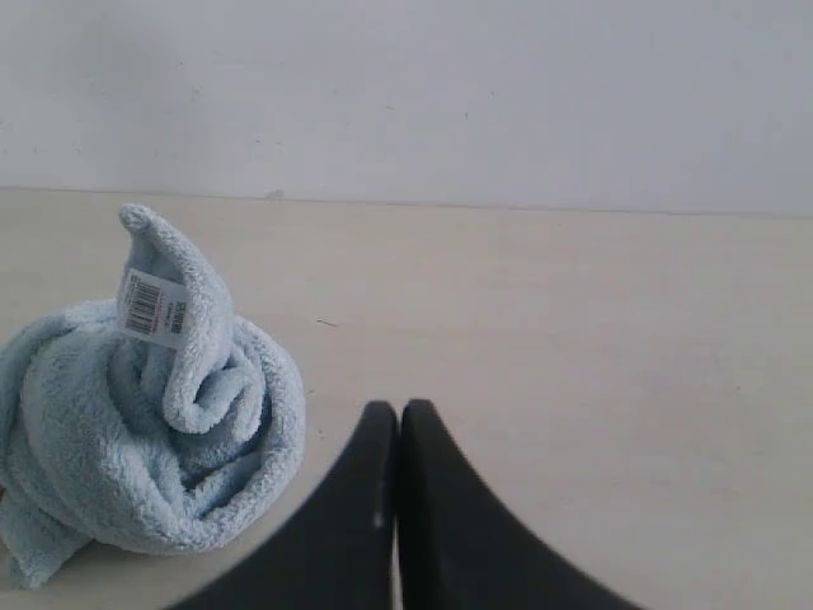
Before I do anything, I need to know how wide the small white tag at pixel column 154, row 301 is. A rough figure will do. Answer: ~3 cm
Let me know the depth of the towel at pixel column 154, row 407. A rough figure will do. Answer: ~27 cm
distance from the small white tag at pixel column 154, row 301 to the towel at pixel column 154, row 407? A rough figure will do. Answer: ~6 cm
